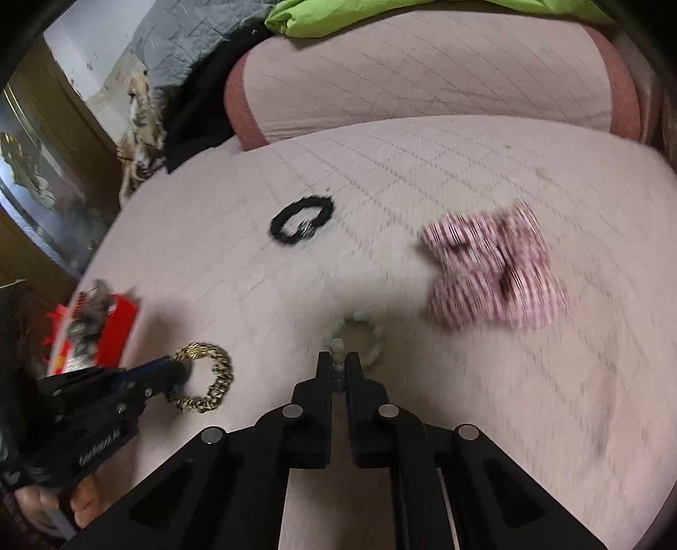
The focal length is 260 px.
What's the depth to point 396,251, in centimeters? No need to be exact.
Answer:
17 cm.
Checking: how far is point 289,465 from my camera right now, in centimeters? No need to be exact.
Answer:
6 cm.
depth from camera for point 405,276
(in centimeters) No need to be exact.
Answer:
16 cm.
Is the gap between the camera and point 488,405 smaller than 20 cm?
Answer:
Yes.
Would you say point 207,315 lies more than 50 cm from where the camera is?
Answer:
No.
